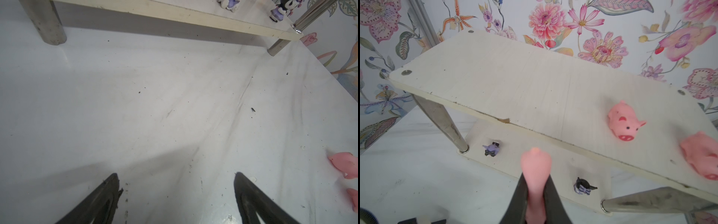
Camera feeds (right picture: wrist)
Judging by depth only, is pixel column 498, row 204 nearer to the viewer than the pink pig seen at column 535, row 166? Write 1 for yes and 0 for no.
0
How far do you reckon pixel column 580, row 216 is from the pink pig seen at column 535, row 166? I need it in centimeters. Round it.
45
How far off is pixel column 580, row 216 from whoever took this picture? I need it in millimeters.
393
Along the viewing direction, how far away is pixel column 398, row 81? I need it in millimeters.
178
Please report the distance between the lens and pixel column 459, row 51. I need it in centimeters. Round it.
24
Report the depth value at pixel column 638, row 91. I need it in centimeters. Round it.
23
